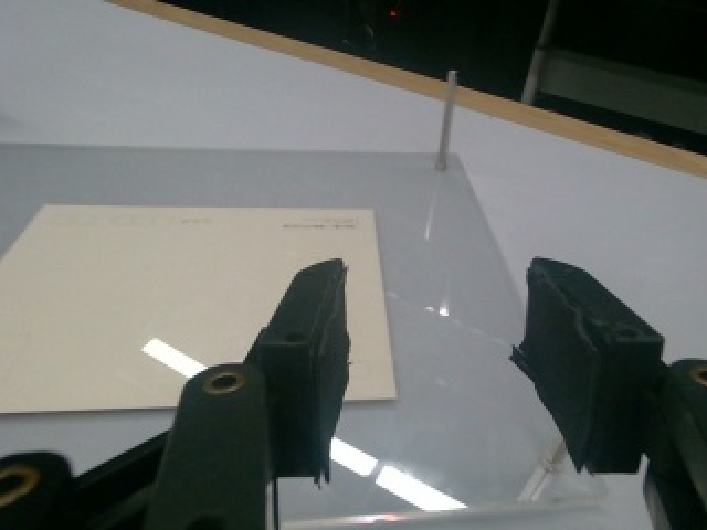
Operator: I want to know how far the spot at pixel (365, 244) is from the camera. [centimeters] A rough figure will do. Tell me briefly.
Robot: About 27 cm.
Operator: Say the depth of the spot at pixel (445, 40). [centimeters] A rough figure will do. Tell me briefly.
Robot: Around 179 cm.
Operator: How much further away from here is the spot at pixel (383, 29) than the spot at pixel (122, 138)? [centimeters] A rough figure will do. Tell me briefly.
Robot: The spot at pixel (383, 29) is farther by 160 cm.
Operator: Using depth, how far is the spot at pixel (425, 255) from the spot at pixel (445, 40)? [centimeters] A rough figure will do. Tell me briefly.
Robot: Somewhere around 176 cm.
Operator: How far does the camera sit from the spot at pixel (445, 489)? [centimeters] A rough figure will do. Tell me briefly.
Robot: That's 17 cm.
Operator: What's the distance to the spot at pixel (96, 294) from the camera position? [centimeters] A rough figure will do. Tell me briefly.
Robot: I'd estimate 23 cm.
Operator: How far is the spot at pixel (425, 255) from me, looking through this camera? [centimeters] A rough figure will do. Tell me briefly.
Robot: It's roughly 27 cm from the lens.
